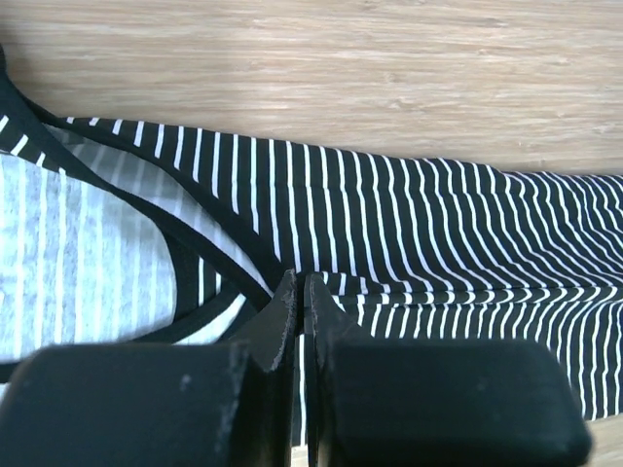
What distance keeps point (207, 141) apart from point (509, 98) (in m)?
0.20

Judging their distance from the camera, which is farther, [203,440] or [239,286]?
[239,286]

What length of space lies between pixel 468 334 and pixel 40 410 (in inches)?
9.85

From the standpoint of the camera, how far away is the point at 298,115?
0.22m

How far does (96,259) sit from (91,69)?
96mm

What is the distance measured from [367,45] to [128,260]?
180 mm

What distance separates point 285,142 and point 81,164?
10.5 centimetres

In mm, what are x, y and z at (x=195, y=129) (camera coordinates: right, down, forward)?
(-63, -57, 206)

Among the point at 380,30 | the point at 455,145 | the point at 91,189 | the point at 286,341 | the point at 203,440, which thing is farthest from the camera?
the point at 455,145

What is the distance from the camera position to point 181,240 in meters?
0.20

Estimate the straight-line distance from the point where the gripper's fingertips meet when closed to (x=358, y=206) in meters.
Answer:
0.09

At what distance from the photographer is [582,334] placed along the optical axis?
0.27 meters

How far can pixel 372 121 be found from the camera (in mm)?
229

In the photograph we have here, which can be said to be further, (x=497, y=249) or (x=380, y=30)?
(x=497, y=249)

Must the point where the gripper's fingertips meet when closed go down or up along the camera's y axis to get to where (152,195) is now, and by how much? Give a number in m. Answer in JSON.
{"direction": "up", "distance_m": 0.039}

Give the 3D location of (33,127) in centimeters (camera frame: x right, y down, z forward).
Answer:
(-13.0, -5.0, 17.7)

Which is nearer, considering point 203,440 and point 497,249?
point 203,440

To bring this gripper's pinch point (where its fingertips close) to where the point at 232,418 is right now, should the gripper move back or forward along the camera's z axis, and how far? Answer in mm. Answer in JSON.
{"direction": "back", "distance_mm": 115}

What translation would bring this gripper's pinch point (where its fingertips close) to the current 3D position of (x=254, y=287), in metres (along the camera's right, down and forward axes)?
(-0.028, 0.009, 0.055)

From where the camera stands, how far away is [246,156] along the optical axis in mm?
213

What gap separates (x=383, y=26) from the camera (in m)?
0.22

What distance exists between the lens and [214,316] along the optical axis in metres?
0.20

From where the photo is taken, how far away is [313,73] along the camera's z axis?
0.714 feet

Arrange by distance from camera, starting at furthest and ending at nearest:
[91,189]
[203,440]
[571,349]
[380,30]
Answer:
[571,349] > [380,30] > [91,189] > [203,440]

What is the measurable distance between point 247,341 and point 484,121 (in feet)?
0.75

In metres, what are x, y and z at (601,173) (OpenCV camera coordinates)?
(0.209, -0.045, 0.274)

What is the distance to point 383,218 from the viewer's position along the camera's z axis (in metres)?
0.23
